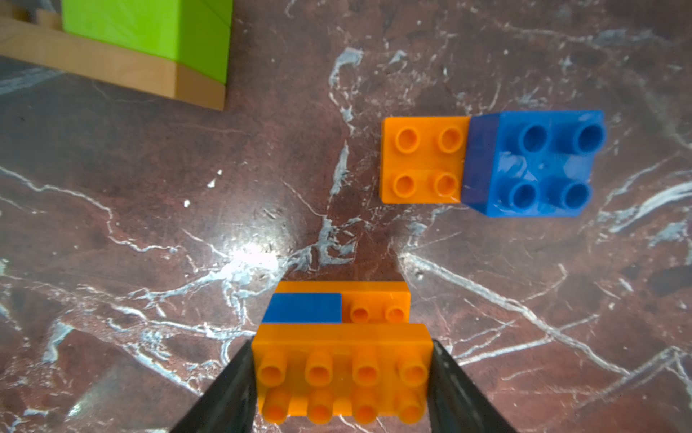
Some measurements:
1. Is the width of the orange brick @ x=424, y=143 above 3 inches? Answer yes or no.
no
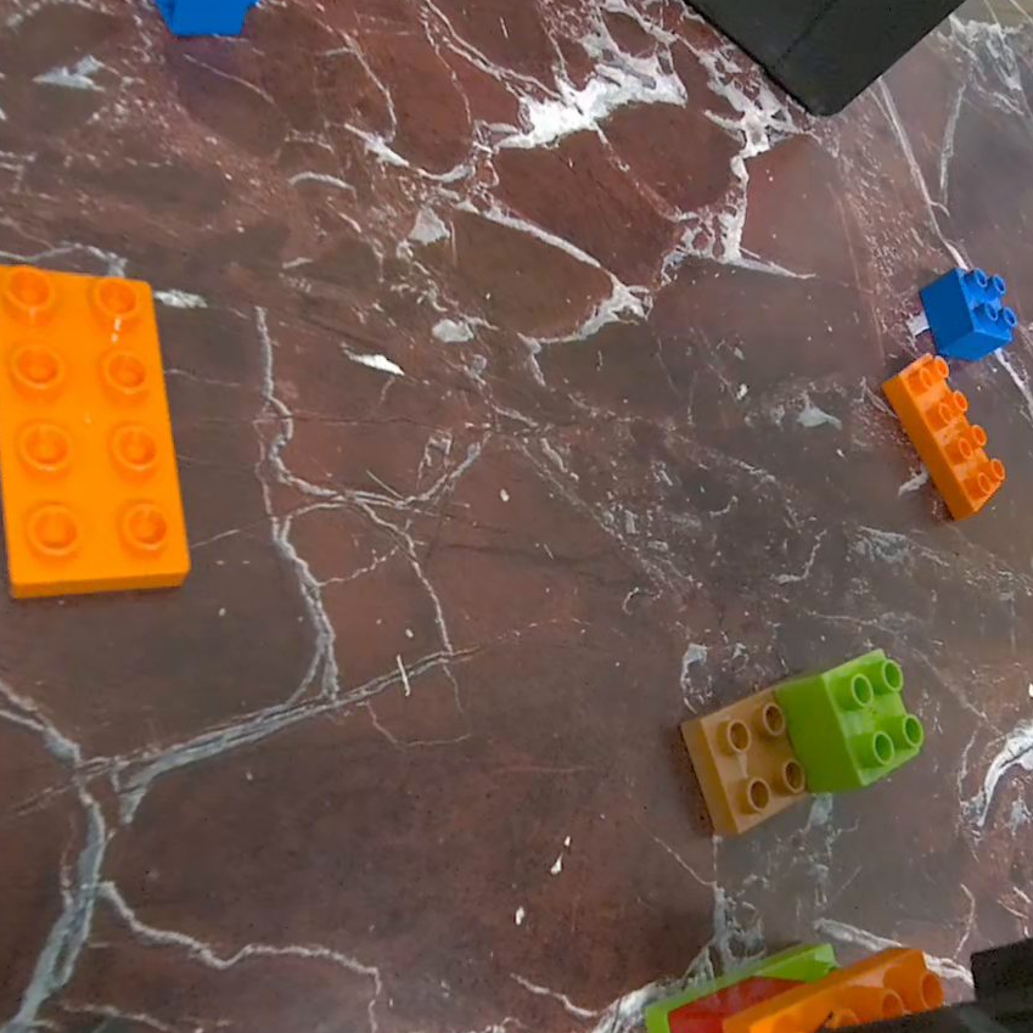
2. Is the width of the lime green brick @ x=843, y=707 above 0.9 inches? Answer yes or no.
yes
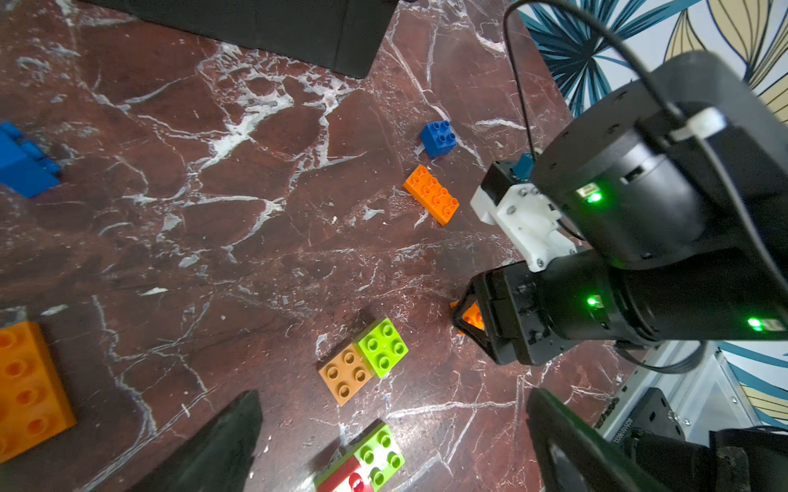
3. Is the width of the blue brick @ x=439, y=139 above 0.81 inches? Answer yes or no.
yes
